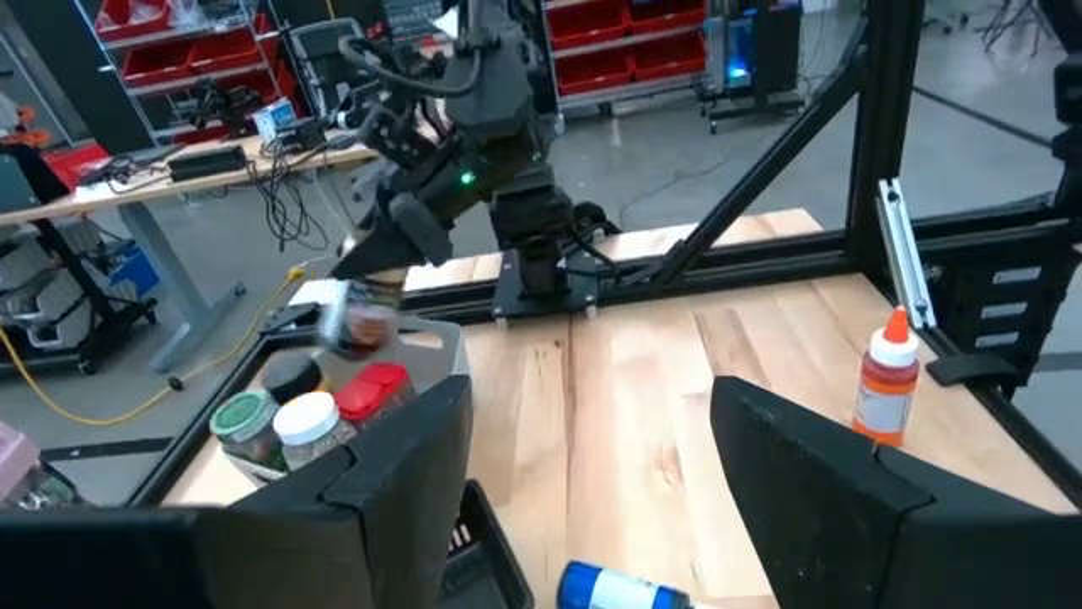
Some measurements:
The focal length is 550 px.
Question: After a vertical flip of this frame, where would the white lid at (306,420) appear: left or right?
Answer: left

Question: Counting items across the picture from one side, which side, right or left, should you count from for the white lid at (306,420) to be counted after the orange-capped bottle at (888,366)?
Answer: right

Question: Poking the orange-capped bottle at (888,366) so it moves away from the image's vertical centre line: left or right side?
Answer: left

